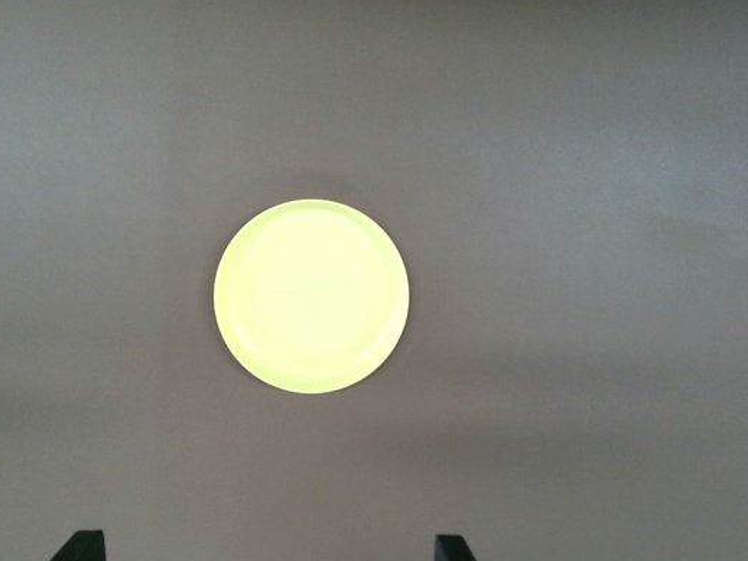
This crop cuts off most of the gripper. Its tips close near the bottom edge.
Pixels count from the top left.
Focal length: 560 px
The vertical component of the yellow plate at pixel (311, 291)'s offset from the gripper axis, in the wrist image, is 67 millimetres up.
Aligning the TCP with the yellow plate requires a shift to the right.
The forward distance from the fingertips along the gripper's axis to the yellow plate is 390 millimetres.
